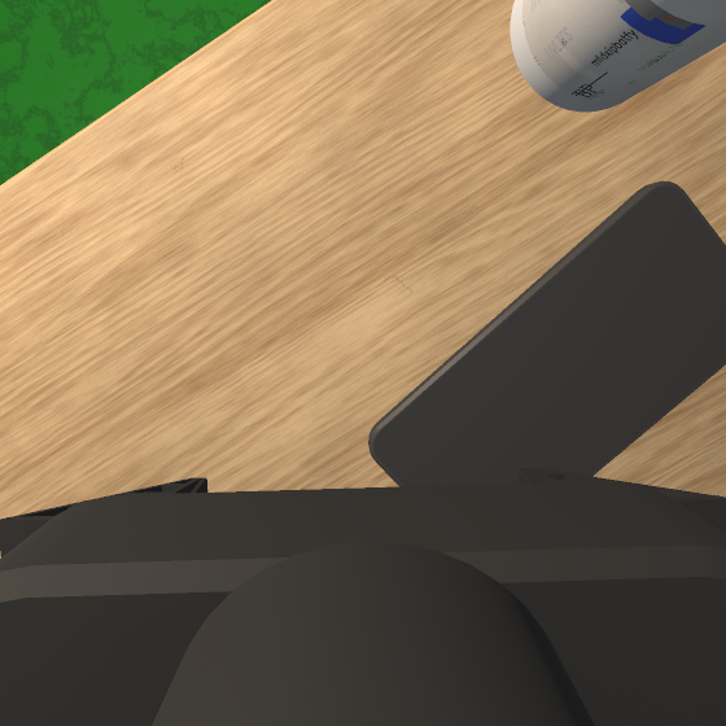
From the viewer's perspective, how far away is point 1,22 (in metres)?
0.973

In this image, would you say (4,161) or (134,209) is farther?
(4,161)

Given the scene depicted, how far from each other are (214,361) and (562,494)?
0.531ft

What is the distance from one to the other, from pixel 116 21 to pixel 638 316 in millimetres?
1090

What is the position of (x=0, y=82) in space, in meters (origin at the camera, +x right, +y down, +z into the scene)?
(-0.633, -0.491, 0.989)

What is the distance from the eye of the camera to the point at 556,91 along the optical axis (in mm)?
203

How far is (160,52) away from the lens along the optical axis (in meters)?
0.989

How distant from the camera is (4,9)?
0.970 metres

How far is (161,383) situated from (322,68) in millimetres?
136

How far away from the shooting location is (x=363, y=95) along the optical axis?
0.695 feet

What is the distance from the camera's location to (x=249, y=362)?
0.746 ft

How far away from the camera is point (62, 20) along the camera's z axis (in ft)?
3.200

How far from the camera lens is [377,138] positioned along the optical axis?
0.704ft

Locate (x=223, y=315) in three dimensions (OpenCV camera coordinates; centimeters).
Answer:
(-5.5, -1.9, 22.4)

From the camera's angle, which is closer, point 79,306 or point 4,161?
point 79,306

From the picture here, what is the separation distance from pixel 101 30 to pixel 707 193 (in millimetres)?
1086
